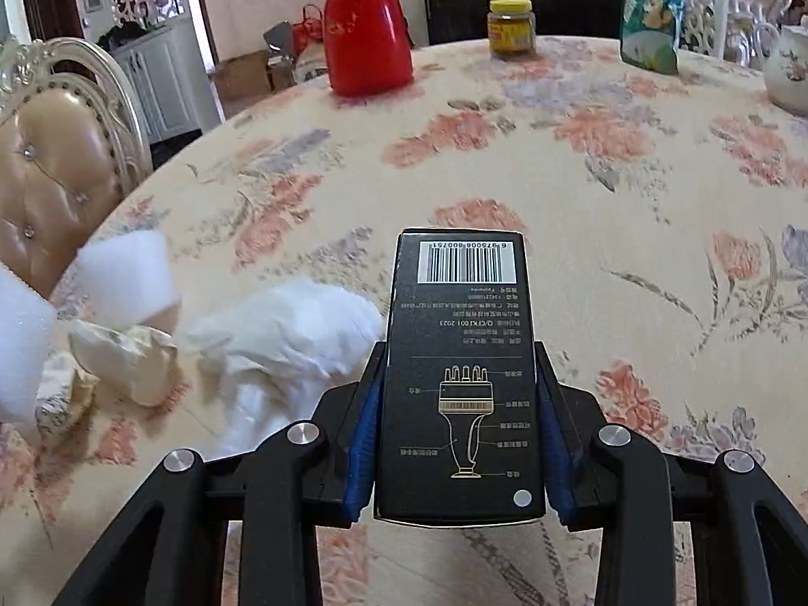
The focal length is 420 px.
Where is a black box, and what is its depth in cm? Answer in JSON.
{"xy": [457, 459], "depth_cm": 8.7}
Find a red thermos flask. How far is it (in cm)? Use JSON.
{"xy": [366, 40], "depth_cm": 55.4}
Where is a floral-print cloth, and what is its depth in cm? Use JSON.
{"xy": [753, 277], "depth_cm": 25.4}
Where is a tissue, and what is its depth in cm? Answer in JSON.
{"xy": [123, 274], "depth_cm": 21.6}
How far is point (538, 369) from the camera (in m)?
0.104
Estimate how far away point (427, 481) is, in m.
0.084
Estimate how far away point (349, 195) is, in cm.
37.7
